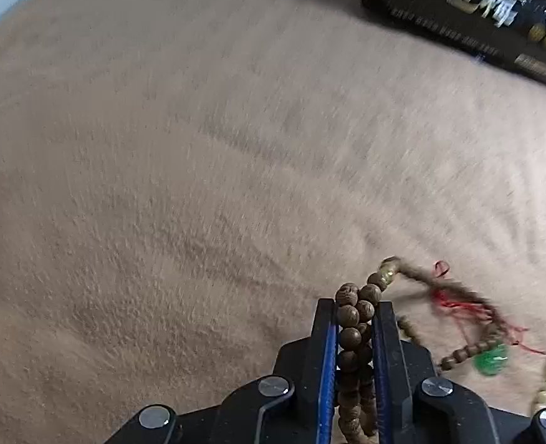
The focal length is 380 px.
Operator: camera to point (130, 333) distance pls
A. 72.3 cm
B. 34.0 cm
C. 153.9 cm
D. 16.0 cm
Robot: D
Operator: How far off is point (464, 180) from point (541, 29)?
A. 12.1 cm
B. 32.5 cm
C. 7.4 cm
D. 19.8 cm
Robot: D
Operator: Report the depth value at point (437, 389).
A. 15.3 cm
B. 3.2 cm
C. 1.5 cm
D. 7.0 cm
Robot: D
